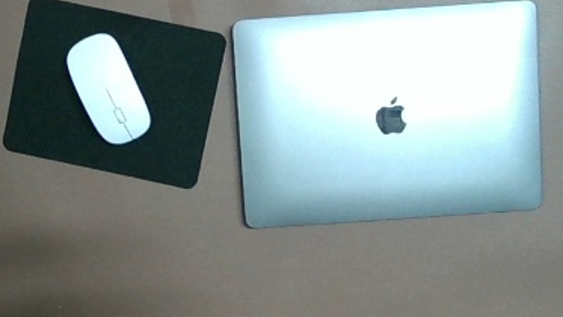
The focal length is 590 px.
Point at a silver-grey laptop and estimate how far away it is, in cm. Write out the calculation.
Location: (402, 113)
Edge pixels: (238, 125), (538, 104)
Apparent size = √((538 − 238)² + (125 − 104)²) = 301 px
Real size ≈ 30.2 cm
Depth = focal length × real size / apparent size = 590 × 30.2 / 301 = 59.2 cm
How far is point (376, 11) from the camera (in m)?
0.584
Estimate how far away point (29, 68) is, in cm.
60.4
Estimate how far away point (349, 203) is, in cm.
59.8
